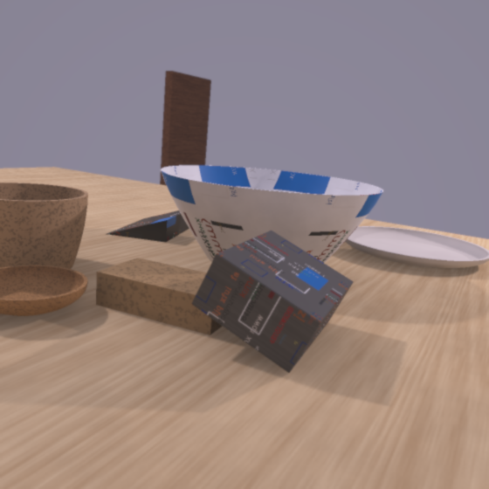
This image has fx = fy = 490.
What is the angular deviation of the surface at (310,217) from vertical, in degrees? 28°
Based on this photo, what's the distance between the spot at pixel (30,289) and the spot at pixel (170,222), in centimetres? 23.9 cm
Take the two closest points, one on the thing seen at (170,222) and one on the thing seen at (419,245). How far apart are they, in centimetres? 20.4 cm
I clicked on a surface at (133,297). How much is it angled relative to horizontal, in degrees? 90°
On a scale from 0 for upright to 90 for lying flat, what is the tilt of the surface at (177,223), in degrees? 0°
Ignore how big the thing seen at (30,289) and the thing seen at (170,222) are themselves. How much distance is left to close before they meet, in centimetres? 20.5 cm
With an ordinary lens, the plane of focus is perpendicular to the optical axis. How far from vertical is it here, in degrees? 13°
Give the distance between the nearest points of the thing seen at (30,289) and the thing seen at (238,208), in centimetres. 12.6 cm
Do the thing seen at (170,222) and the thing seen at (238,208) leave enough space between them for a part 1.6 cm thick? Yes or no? Yes
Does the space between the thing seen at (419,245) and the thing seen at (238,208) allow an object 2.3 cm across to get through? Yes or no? Yes
